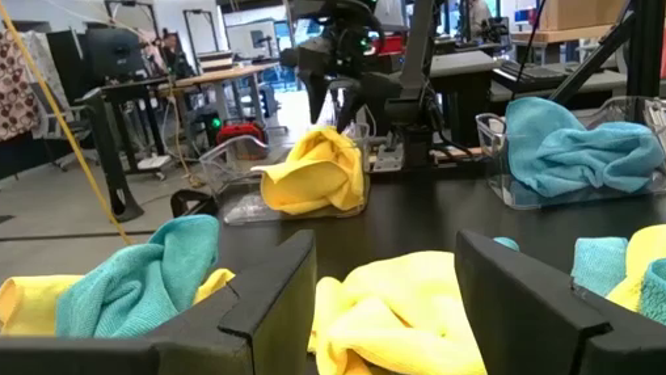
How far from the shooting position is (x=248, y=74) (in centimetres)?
430.0

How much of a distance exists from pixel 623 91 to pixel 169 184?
3.884 meters

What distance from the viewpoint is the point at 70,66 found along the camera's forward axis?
4.625 meters

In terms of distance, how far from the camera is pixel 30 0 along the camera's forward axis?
4.691 meters

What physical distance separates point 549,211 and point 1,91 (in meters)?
5.889

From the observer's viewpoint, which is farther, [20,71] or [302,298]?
[20,71]

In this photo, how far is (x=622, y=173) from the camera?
53.7cm

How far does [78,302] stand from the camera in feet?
1.090

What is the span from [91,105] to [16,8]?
8.584 feet

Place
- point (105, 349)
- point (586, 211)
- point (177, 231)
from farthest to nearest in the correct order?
point (586, 211)
point (177, 231)
point (105, 349)

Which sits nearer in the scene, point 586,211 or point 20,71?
point 586,211

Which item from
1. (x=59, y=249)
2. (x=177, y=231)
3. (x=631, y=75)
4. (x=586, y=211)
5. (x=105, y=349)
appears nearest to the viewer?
(x=105, y=349)

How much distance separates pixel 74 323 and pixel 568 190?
56.1cm

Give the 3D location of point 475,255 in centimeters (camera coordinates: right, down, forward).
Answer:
(3.1, 1.5, 9.2)

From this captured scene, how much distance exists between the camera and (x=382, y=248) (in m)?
0.515

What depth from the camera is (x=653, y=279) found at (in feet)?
0.854

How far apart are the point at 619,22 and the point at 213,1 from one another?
5.583 m

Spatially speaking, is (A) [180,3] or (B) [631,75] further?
(A) [180,3]

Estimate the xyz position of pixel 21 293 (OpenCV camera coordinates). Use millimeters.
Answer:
(-248, 84, 346)

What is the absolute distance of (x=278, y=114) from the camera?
16.884 ft

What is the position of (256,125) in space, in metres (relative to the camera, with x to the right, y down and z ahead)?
(-0.788, -0.644, 4.414)

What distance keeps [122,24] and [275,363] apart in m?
5.302

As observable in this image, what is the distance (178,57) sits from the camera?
451.3 cm
